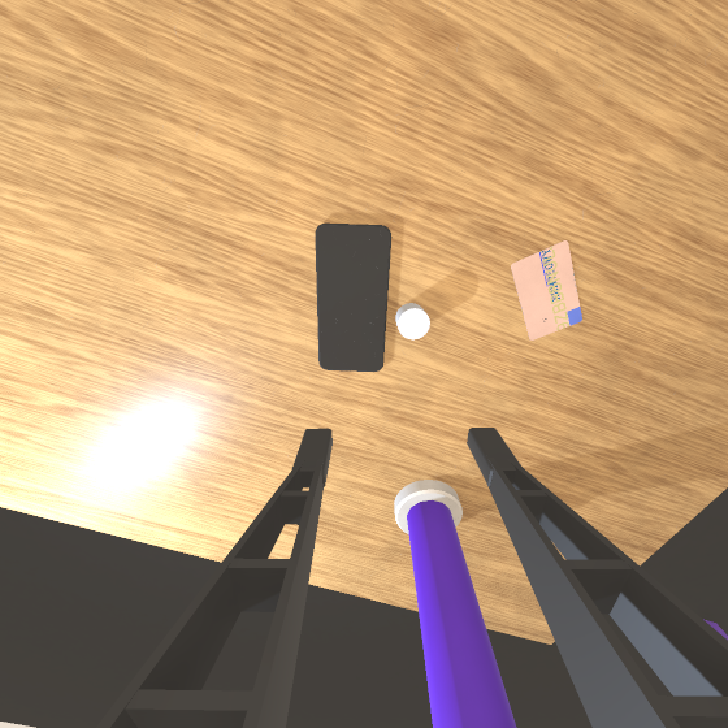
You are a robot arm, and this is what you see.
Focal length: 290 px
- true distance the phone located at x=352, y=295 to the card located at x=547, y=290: 0.196 m.
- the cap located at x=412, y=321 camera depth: 0.280 m.
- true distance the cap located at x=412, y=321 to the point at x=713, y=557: 2.385 m.
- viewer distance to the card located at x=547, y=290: 0.292 m.
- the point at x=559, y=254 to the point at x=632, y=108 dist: 0.115 m.
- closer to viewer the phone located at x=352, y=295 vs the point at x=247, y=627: The phone located at x=352, y=295.
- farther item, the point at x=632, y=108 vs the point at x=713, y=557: The point at x=713, y=557.
